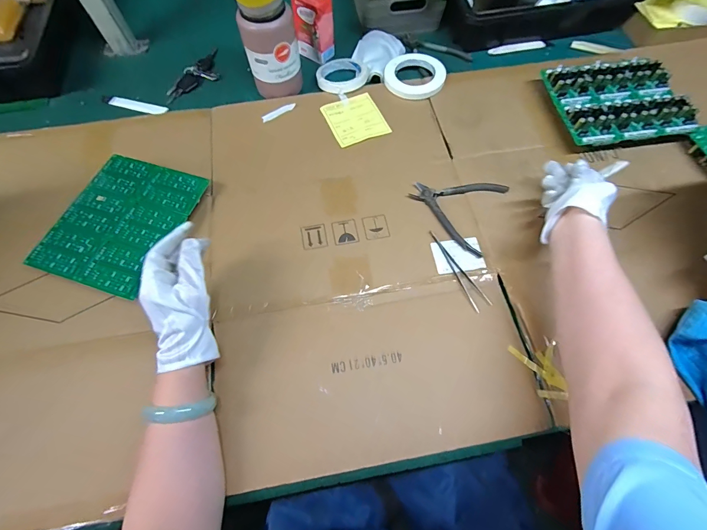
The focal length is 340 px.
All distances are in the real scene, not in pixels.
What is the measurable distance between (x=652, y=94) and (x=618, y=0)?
22.5 cm

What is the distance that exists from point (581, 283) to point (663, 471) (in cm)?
18.4

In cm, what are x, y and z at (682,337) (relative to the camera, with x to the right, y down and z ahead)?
(39.7, 8.7, 40.7)

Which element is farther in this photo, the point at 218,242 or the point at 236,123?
the point at 236,123

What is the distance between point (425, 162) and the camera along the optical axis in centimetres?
56.8

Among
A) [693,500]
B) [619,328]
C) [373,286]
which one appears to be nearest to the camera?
[693,500]

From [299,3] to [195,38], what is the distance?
0.322 metres

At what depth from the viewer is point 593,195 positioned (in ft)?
1.338

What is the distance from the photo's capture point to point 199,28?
2.601 ft

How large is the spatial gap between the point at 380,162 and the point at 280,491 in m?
0.486

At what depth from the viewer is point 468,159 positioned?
0.567 meters

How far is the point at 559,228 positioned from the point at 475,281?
12.2cm

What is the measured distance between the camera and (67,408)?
0.437 metres

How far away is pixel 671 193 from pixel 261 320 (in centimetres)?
65.6

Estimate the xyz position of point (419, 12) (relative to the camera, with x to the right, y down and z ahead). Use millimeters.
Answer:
(133, -505, 675)

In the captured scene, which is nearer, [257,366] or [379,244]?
[257,366]

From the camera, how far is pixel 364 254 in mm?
493

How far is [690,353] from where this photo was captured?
1.380 ft

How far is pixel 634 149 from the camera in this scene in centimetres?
57.8

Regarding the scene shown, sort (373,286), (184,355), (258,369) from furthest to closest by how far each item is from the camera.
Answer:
(373,286), (258,369), (184,355)

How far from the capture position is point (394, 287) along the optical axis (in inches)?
18.62

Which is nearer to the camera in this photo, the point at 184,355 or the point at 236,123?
the point at 184,355

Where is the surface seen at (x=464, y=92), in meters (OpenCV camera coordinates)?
(0.202, -0.316, 0.618)
